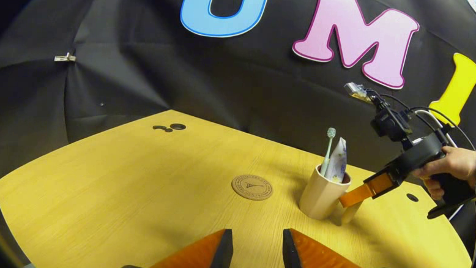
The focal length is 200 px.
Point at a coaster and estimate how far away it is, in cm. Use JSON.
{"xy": [251, 187], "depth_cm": 42.3}
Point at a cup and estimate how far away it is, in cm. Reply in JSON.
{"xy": [320, 197], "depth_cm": 34.2}
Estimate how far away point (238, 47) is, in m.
0.514
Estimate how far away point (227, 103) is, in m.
0.650
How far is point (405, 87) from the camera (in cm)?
46.5
